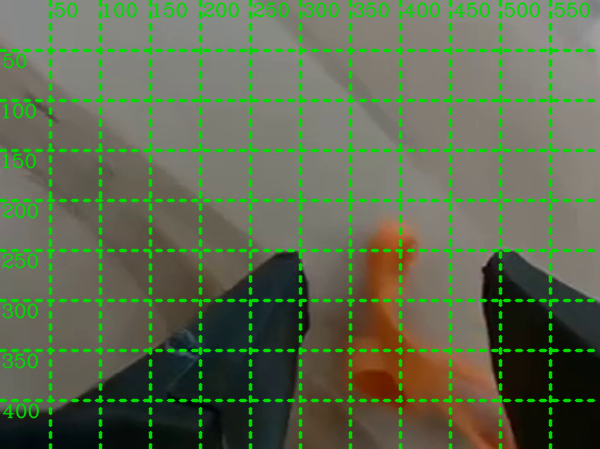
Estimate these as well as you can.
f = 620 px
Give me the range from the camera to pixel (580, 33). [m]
0.128 meters
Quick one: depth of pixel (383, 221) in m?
0.122 meters
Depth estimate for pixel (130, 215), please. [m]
0.118 meters
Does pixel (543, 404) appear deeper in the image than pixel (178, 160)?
no
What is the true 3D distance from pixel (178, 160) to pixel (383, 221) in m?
0.041 meters
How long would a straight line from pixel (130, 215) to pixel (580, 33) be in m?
0.101 meters
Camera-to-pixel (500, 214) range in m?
0.125 meters
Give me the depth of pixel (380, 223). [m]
0.122 meters
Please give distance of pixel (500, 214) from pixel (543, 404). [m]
0.051 meters
